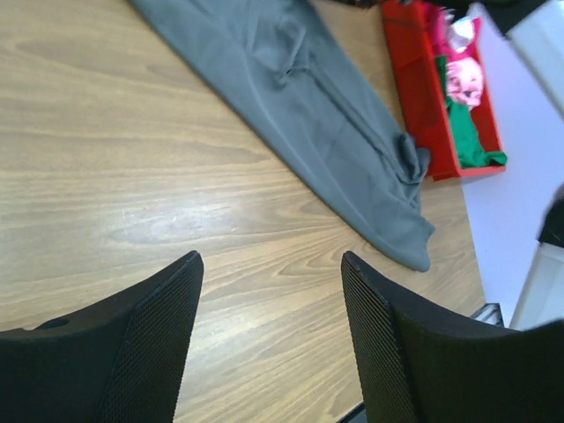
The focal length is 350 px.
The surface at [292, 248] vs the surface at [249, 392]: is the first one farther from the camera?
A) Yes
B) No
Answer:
A
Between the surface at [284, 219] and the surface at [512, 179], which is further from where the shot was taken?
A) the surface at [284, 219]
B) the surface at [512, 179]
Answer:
B
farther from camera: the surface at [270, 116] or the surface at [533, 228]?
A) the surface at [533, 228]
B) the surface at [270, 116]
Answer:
A
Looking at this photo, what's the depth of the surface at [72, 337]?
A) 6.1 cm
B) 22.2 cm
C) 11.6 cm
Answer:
A
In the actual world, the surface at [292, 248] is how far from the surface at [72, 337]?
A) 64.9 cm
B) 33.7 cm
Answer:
B
